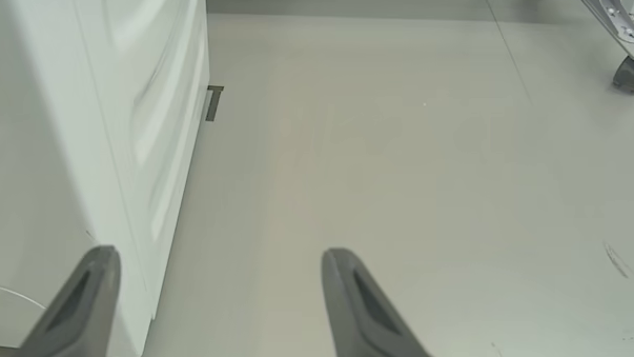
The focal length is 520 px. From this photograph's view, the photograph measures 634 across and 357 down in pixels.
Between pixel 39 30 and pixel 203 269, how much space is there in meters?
0.36

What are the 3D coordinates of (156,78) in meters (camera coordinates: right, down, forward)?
(-0.140, -0.088, 0.452)

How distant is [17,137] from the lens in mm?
246

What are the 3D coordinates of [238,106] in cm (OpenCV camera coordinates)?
(-11.9, -10.5, 78.6)

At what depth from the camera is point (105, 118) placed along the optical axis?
0.32 metres

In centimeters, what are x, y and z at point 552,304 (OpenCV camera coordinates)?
(22.8, 12.7, 55.9)

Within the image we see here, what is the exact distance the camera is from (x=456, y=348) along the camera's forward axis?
50.3cm

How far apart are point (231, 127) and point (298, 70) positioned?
19.1 cm

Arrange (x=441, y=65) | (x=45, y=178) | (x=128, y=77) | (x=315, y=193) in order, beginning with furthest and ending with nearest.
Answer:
(x=441, y=65)
(x=315, y=193)
(x=128, y=77)
(x=45, y=178)

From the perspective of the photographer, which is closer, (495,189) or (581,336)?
(581,336)

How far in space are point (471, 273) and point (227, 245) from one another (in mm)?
257

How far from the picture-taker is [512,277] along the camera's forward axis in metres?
0.58

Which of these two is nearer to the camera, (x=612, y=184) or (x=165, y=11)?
(x=165, y=11)

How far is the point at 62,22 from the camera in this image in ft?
0.82

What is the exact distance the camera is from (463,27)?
1.03 meters

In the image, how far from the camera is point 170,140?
52.5 centimetres

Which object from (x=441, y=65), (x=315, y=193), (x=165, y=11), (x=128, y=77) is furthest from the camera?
(x=441, y=65)

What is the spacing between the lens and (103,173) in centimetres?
31.6

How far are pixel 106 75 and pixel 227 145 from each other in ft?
1.30

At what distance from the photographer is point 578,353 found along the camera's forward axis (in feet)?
1.70

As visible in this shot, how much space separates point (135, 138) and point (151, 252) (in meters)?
0.12

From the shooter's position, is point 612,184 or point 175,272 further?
point 612,184

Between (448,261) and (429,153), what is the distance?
19.1cm
